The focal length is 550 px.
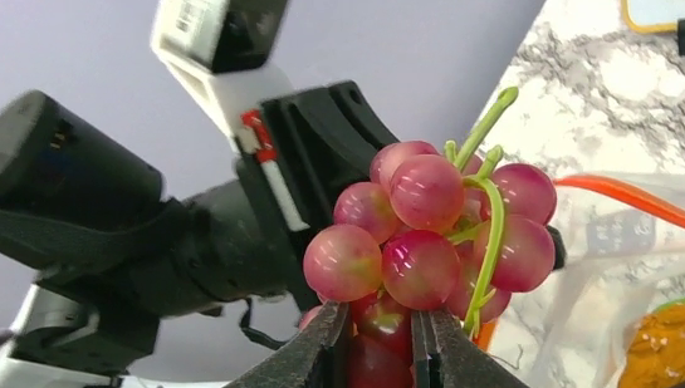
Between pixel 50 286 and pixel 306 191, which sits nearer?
pixel 306 191

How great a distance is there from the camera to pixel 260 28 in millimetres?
228

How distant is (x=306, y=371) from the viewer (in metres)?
0.089

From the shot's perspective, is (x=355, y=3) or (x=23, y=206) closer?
(x=23, y=206)

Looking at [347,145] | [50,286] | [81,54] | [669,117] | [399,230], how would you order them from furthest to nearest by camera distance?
[81,54], [669,117], [50,286], [347,145], [399,230]

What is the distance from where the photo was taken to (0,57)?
0.580 meters

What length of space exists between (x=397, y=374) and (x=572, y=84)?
0.536 metres

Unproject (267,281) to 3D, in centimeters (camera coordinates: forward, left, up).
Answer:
(24.4, 3.2, -3.9)

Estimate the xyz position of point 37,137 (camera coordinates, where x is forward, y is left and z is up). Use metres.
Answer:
(0.216, 0.111, 0.020)

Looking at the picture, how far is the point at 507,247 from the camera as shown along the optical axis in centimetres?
12.6

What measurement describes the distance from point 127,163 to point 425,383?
194 mm

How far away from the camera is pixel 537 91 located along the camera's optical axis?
0.618 m

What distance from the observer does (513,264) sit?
0.413 feet

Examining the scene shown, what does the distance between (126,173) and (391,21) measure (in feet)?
1.630

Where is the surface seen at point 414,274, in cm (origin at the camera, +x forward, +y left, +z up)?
(12.0, -1.6, -1.8)

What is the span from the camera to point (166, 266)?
261 millimetres

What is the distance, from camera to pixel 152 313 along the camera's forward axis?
0.291 meters

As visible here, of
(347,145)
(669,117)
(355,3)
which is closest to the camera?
(347,145)

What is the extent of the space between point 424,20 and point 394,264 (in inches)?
24.04

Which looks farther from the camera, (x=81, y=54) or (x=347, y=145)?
(x=81, y=54)

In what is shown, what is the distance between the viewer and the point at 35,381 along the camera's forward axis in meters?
0.331

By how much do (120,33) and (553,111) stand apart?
0.461 metres

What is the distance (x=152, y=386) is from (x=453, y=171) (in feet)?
1.480
